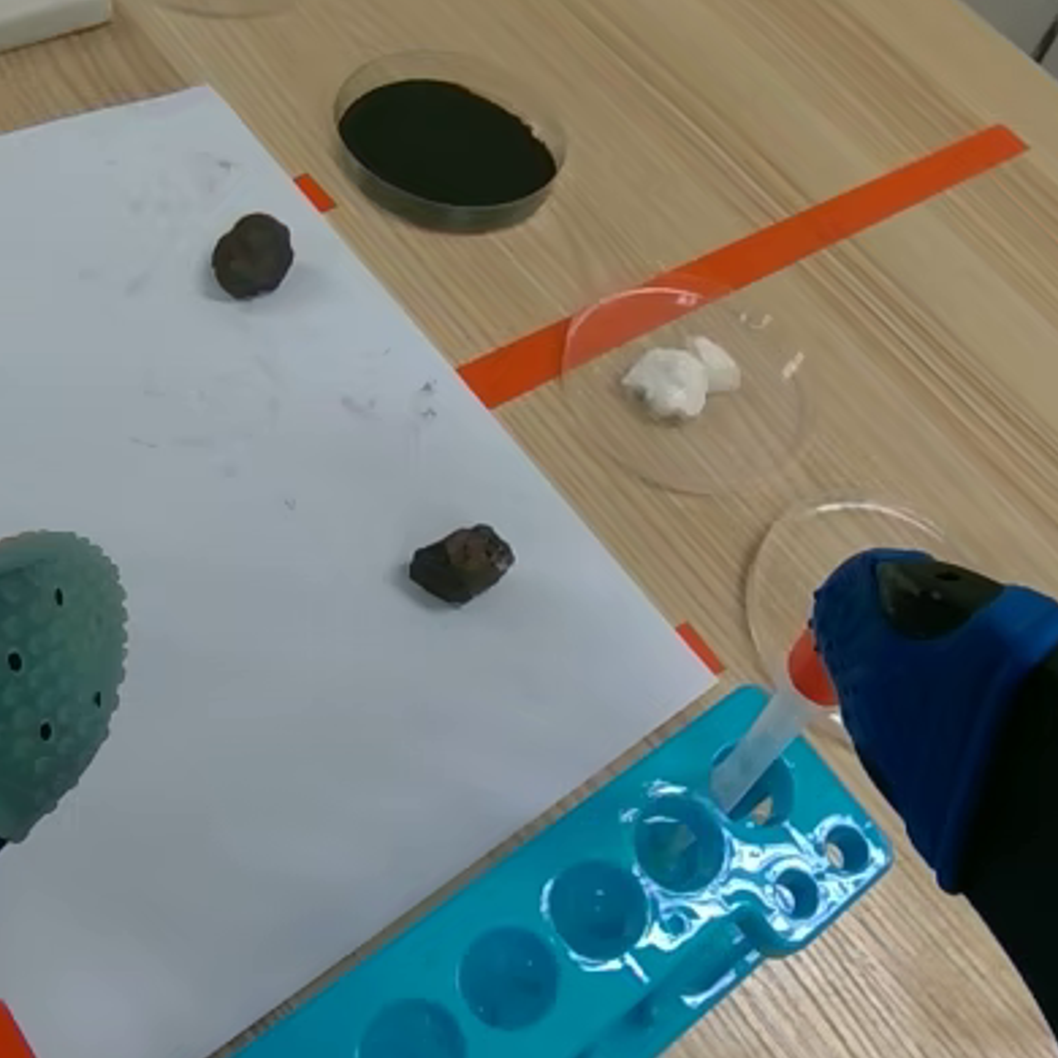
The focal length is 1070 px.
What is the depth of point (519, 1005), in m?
0.231
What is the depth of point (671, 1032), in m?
0.255
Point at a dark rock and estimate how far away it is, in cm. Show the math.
Location: (467, 562)
Endpoints: (422, 586), (509, 542)
Size in pixels = sqrt((509 - 422)**2 + (586 - 542)**2) = 97 px
Physical size ~ 2.9 cm
Distance = focal length * physical size / size in pixels = 1070 * 2.9 / 97 = 32.0 cm
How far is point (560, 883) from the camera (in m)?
0.242
